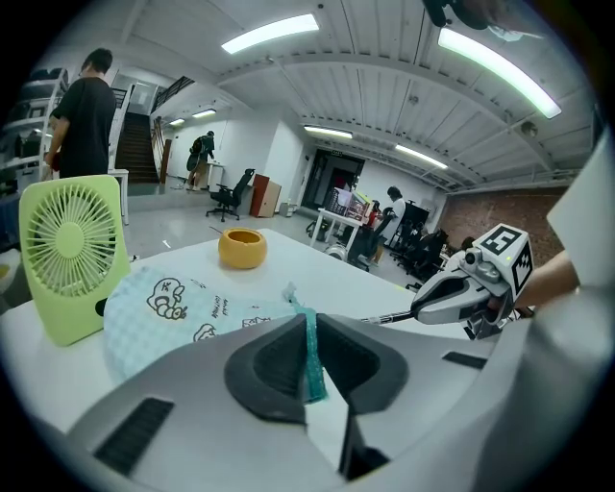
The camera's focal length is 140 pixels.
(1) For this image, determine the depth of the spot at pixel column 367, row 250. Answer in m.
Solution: 2.03
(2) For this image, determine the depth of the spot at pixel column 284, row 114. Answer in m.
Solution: 2.72
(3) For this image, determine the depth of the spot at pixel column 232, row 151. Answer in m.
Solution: 3.22
